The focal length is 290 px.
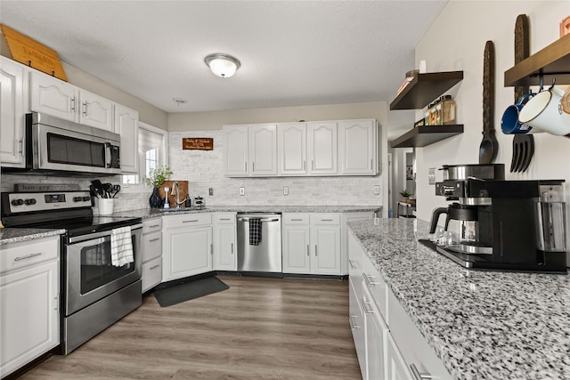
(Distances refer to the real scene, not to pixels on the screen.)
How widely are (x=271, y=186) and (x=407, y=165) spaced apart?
605cm

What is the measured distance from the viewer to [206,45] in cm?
267

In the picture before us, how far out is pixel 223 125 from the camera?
4.67 meters

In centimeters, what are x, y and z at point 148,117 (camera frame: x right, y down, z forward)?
(-205, -109, 436)

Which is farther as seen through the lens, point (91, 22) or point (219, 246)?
point (219, 246)

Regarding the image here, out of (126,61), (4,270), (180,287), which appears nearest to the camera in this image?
(4,270)

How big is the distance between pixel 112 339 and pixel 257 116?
3481 mm

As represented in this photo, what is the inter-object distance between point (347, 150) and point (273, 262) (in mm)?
1872

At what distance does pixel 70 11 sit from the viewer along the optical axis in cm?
214

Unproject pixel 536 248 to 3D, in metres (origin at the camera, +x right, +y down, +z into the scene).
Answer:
(0.85, 0.20, 0.98)

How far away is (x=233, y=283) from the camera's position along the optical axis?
371 centimetres

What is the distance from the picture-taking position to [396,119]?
5.72m

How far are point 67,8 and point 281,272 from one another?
339cm

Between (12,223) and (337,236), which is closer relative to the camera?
(12,223)

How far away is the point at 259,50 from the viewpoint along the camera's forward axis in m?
2.76

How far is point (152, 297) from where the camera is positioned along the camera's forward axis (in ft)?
10.7

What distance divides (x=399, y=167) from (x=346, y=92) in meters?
5.60

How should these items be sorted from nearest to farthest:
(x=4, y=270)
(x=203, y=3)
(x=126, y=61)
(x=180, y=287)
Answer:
(x=4, y=270)
(x=203, y=3)
(x=126, y=61)
(x=180, y=287)

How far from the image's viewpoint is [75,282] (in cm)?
218

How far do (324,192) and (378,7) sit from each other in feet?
8.89

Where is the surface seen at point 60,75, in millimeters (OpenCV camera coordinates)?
(-2095, -1070, 2713)

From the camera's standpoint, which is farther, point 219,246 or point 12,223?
point 219,246

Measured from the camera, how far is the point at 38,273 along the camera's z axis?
1.94 metres
